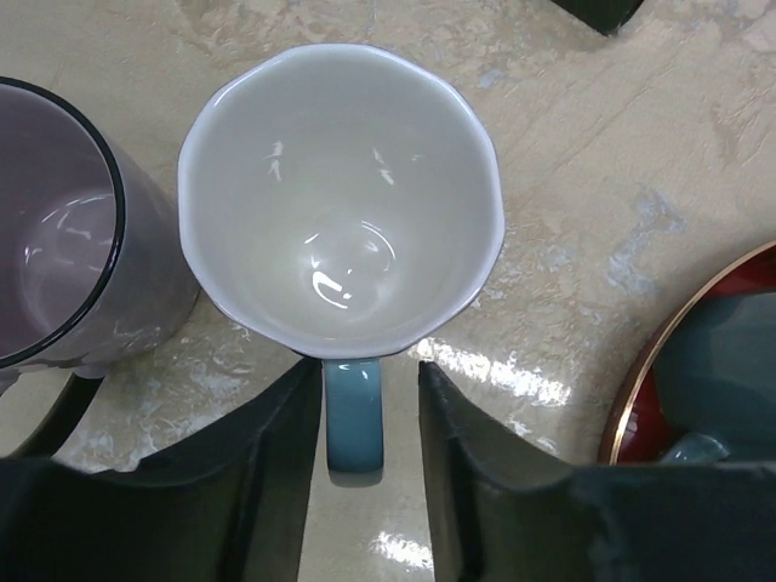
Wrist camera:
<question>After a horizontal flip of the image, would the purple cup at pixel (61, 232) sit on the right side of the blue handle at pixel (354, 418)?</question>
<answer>Yes</answer>
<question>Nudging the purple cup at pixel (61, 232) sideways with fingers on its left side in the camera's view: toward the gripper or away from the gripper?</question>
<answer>Toward the gripper</answer>
